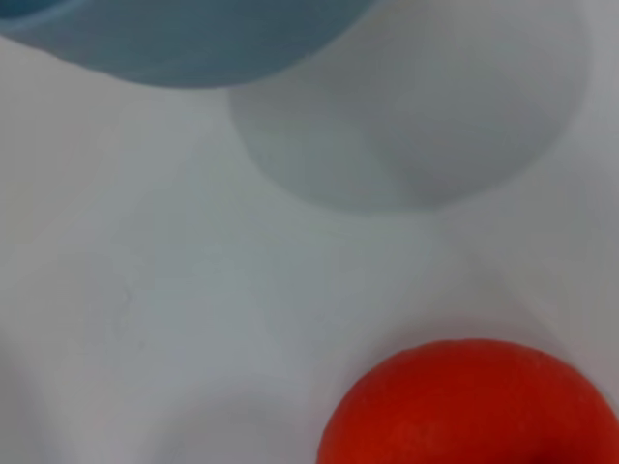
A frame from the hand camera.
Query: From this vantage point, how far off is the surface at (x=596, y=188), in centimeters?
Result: around 21.6 cm
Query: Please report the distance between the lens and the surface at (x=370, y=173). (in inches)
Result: around 9.2 in
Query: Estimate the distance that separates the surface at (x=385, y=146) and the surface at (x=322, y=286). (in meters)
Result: around 0.064 m
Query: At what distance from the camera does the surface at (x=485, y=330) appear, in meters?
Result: around 0.205 m
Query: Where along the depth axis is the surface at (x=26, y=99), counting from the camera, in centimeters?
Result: around 28.5 cm
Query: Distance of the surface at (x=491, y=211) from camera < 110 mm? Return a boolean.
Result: false
